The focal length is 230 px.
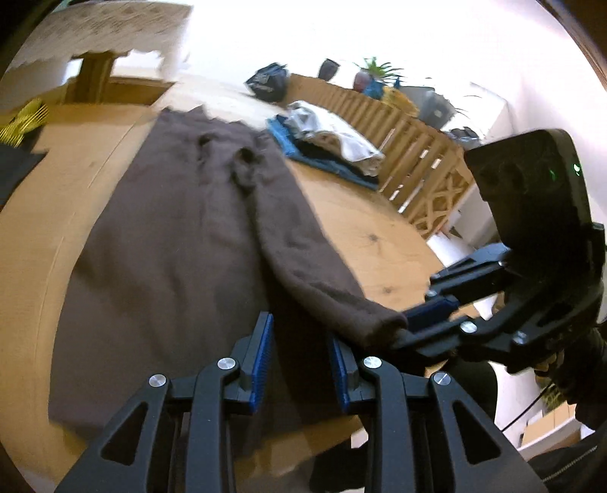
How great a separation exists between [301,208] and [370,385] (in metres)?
0.202

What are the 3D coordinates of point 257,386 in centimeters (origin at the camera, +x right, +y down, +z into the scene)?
(-1.5, 4.5, 7.2)

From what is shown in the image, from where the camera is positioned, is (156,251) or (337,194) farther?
(337,194)

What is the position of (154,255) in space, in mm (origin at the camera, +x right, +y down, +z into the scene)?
(-105, -1, 144)

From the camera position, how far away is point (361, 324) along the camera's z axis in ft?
0.302

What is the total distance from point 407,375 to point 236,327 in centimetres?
10.8

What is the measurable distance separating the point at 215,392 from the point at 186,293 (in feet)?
0.305

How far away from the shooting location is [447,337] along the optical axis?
85mm

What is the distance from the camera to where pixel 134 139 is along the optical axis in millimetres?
240

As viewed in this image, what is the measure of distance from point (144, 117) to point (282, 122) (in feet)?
1.160

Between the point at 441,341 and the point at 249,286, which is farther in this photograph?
the point at 249,286

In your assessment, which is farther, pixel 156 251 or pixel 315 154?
pixel 315 154

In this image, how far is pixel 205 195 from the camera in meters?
0.218

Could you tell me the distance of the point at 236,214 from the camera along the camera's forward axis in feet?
0.723

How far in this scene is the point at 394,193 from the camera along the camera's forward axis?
2.102 ft

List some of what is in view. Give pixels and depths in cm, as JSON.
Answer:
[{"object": "trousers", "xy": [182, 228], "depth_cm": 17.6}]

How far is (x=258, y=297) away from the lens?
0.166 metres

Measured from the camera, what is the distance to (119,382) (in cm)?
7.9
